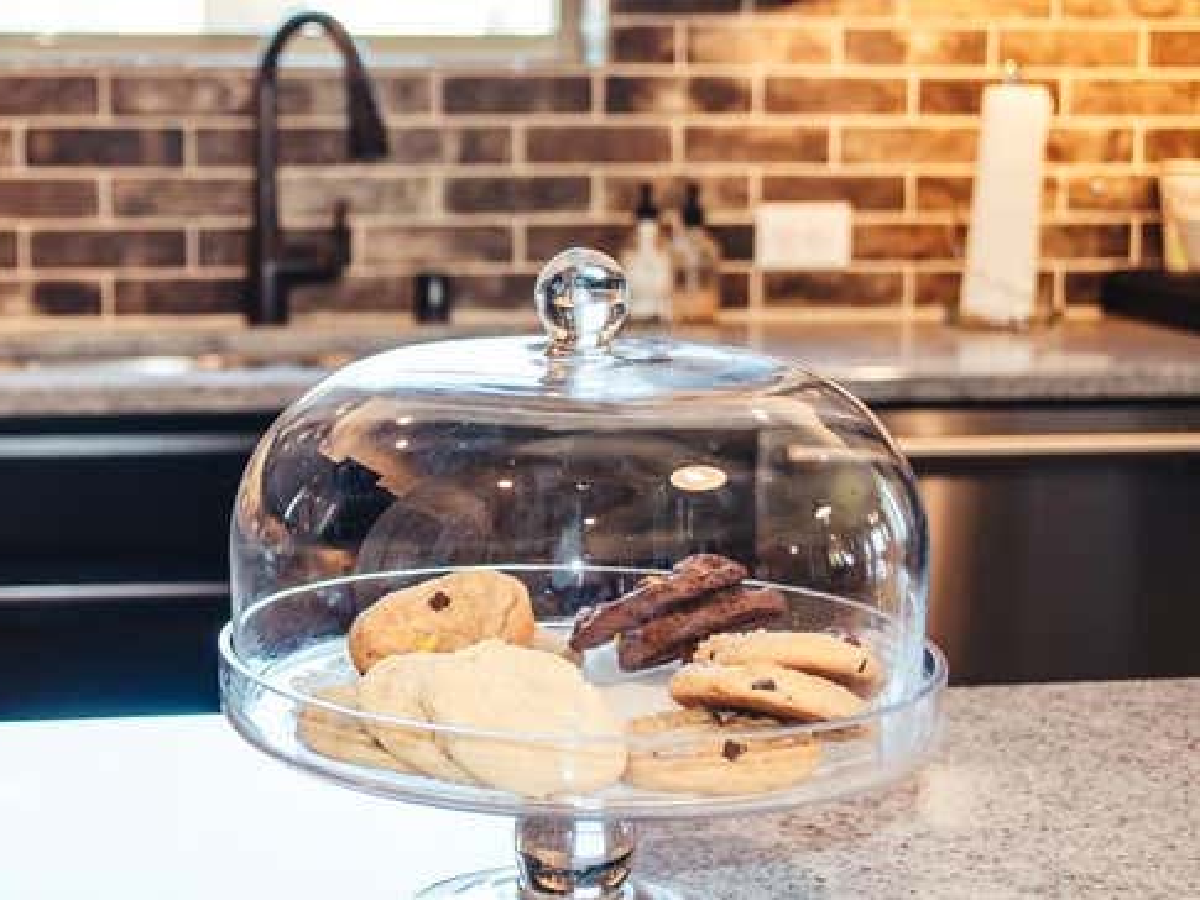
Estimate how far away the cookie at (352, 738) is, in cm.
101.5
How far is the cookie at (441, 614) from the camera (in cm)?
112.3
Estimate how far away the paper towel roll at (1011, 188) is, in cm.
328.1
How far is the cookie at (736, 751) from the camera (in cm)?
96.2
